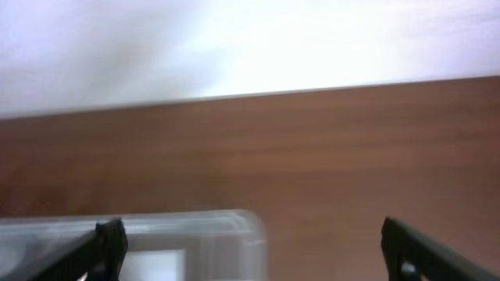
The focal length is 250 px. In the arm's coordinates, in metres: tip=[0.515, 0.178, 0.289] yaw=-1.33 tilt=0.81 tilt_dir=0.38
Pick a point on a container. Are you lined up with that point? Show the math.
Container: at (197, 246)
Where the gripper would land if lowered straight down: (279, 236)
Gap right in the image ~ -0.124 m
Gap up in the image ~ -0.015 m
Image right, in the arm's axes = (cos(yaw), sin(yaw)) = (cos(-1.33), sin(-1.33)) = (0.238, -0.971)
Image up, in the arm's axes = (-sin(yaw), cos(yaw)) = (0.971, 0.238)
Move = gap right * image right + gap up * image up = -0.124 * (0.238, -0.971) + (-0.015) * (0.971, 0.238) = (-0.044, 0.117) m
New position = tip + move = (0.515, 0.178) + (-0.044, 0.117) = (0.471, 0.295) m
Length of the move = sqrt((-0.044)**2 + 0.117**2) = 0.125 m
Lined up (within 0.02 m)? 0.125 >= 0.02, so no
